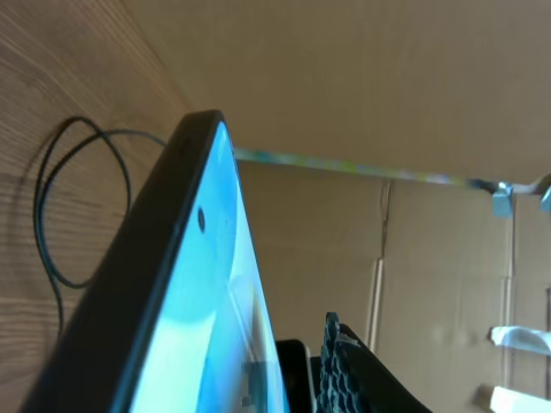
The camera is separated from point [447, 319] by 87 cm.
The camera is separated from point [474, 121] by 65 cm.
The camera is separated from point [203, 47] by 56 cm.
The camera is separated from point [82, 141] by 44 cm.
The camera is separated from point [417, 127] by 71 cm.
